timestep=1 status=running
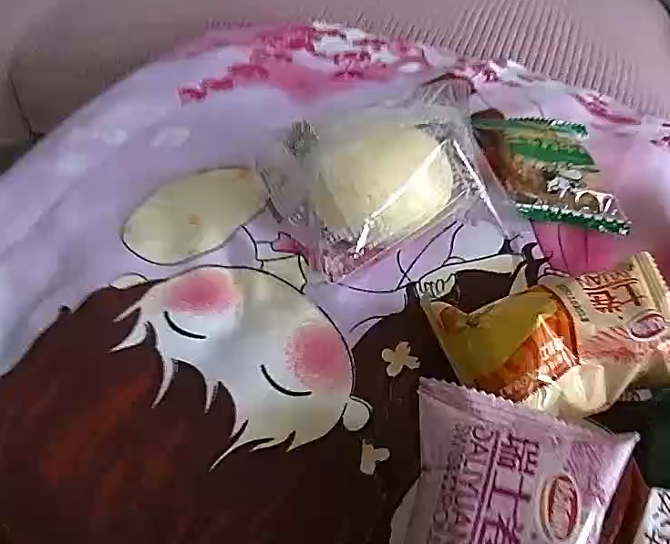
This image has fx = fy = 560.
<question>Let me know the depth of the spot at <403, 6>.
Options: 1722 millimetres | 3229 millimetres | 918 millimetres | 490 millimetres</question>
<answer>490 millimetres</answer>
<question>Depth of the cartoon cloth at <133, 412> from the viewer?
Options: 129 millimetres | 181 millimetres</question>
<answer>181 millimetres</answer>
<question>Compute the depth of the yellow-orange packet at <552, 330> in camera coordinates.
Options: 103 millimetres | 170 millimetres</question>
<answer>170 millimetres</answer>
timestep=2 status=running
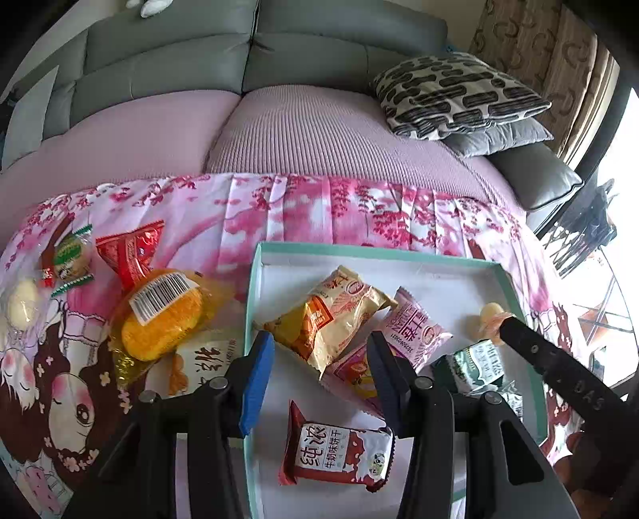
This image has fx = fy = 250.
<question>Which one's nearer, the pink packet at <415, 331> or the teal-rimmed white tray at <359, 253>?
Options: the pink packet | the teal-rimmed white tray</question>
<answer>the pink packet</answer>
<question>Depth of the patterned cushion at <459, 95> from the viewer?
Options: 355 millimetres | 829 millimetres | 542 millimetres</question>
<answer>355 millimetres</answer>
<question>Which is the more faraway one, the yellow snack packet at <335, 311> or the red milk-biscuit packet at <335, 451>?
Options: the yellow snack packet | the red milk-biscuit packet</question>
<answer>the yellow snack packet</answer>
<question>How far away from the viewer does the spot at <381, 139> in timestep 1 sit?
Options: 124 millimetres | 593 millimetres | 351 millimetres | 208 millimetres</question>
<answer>208 millimetres</answer>
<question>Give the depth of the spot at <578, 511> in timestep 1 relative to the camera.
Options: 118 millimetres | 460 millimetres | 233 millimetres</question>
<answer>118 millimetres</answer>
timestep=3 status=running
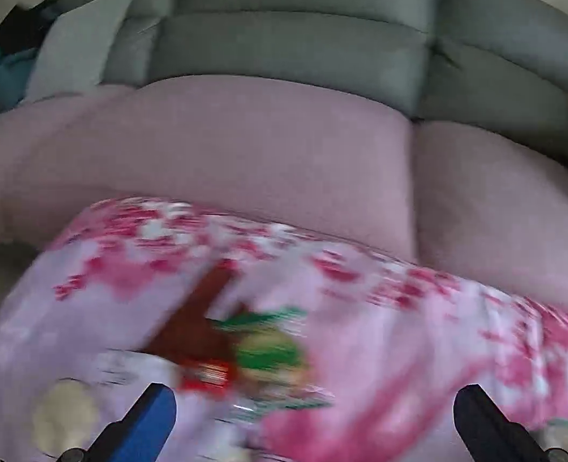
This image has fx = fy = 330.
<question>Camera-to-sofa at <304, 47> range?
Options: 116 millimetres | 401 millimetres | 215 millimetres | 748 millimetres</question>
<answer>748 millimetres</answer>
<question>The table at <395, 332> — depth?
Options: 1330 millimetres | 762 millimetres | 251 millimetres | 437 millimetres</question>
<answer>251 millimetres</answer>
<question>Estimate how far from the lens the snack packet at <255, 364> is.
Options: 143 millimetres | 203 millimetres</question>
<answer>203 millimetres</answer>
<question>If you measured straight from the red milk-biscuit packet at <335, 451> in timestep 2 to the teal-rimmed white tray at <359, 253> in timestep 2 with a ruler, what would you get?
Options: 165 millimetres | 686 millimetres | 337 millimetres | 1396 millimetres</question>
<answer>165 millimetres</answer>
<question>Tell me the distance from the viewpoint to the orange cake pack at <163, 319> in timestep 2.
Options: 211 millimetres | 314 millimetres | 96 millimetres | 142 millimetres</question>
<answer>142 millimetres</answer>
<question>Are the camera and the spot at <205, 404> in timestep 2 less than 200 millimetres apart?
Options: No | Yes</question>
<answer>Yes</answer>
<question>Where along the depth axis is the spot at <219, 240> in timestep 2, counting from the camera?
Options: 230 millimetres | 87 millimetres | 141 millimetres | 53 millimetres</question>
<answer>230 millimetres</answer>
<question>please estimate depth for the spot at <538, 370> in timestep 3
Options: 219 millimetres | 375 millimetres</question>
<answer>219 millimetres</answer>
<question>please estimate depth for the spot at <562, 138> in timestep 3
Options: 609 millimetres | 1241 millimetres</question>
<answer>609 millimetres</answer>
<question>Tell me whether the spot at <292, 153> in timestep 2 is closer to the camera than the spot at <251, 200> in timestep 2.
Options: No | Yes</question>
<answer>No</answer>
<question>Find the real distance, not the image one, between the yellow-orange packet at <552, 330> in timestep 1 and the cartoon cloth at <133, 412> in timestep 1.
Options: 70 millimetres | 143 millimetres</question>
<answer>143 millimetres</answer>
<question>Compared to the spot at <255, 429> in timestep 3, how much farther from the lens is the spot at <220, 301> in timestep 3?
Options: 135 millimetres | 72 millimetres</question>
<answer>72 millimetres</answer>
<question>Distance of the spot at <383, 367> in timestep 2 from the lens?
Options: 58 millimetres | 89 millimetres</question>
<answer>89 millimetres</answer>
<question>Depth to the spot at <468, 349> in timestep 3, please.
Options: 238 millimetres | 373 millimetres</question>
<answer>238 millimetres</answer>
